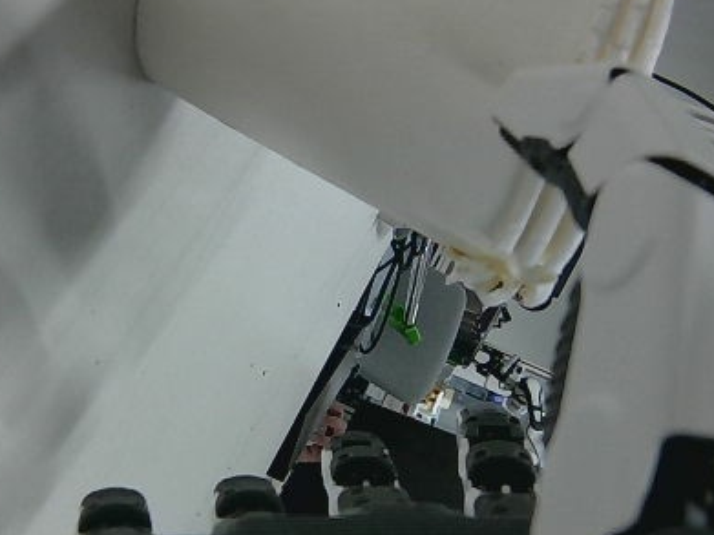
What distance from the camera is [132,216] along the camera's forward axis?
25.4 cm

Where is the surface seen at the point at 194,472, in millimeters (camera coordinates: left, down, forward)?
(86, 108, 442)

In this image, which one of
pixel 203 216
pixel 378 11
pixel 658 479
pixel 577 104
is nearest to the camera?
pixel 658 479

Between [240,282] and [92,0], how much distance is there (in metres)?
0.209

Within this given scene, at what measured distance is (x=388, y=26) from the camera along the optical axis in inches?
7.34

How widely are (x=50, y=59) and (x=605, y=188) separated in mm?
134

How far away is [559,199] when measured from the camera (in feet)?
0.611

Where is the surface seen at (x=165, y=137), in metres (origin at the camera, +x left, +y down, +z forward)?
(0.058, -0.039, 0.254)

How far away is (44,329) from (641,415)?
0.608 feet

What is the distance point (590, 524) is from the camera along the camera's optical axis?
0.273 feet

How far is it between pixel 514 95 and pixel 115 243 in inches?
6.47

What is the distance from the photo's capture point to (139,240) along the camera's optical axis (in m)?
0.266

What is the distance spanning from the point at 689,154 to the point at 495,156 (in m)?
0.089

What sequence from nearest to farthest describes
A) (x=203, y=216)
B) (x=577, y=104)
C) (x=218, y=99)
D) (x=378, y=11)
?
1. (x=577, y=104)
2. (x=378, y=11)
3. (x=218, y=99)
4. (x=203, y=216)

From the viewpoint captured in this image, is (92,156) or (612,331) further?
(92,156)

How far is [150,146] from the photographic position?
247 millimetres

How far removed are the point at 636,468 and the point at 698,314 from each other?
0.052ft

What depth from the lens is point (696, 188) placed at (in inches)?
3.58

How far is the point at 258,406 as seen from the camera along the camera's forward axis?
1.736 ft

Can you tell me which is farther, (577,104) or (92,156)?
(92,156)

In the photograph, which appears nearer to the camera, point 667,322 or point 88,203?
point 667,322

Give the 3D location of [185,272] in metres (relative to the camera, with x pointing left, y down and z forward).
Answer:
(0.065, 0.002, 0.316)

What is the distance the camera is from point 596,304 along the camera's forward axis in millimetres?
93
